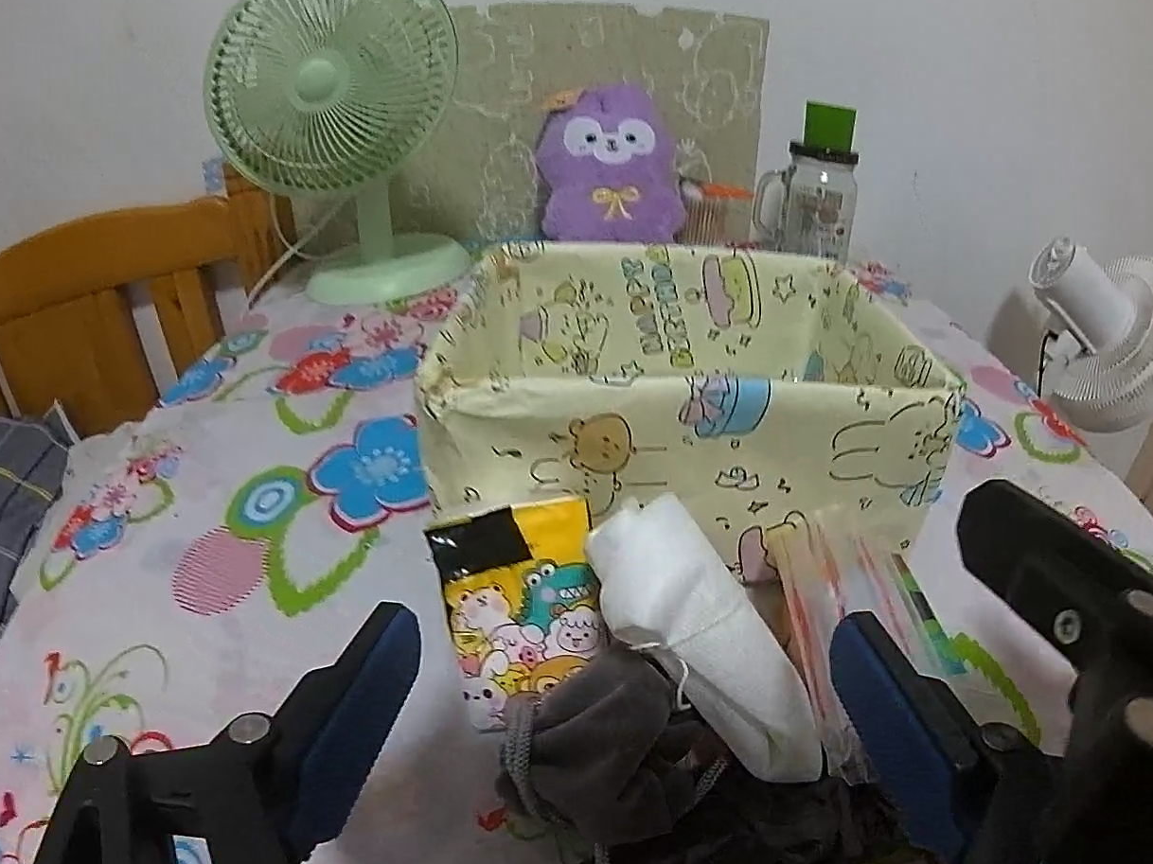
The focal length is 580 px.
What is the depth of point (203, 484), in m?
0.28
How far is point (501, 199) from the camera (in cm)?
61.9
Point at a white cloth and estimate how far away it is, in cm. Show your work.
Position in the image: (670, 600)
Endpoints: (670, 677), (757, 615)
Size in the image = sqrt((757 - 670)^2 + (677 - 615)^2) = 107 px
Physical size: about 2.7 cm
Distance = focal length * physical size / size in the image = 580 * 2.7 / 107 = 14.6 cm
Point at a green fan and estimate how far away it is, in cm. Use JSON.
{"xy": [333, 66], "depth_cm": 32.1}
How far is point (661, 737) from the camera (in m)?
0.14
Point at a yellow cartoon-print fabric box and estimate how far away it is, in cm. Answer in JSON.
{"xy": [754, 386], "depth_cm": 17.8}
